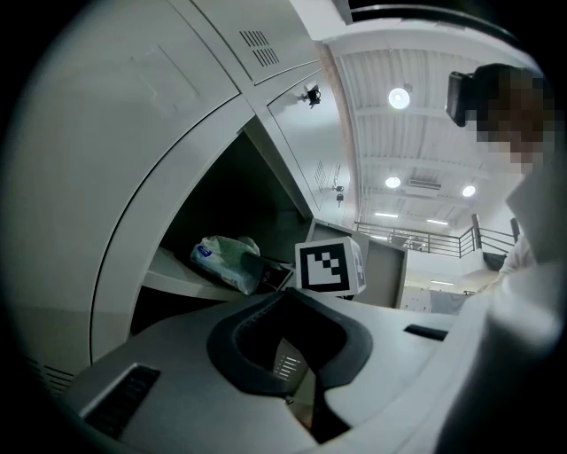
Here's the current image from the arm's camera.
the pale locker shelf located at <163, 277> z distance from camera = 117 millimeters
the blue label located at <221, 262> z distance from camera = 234 millimeters
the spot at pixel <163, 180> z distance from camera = 77 millimeters
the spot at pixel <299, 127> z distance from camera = 217 millimeters
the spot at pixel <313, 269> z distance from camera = 143 millimeters
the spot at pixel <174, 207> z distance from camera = 89 millimeters
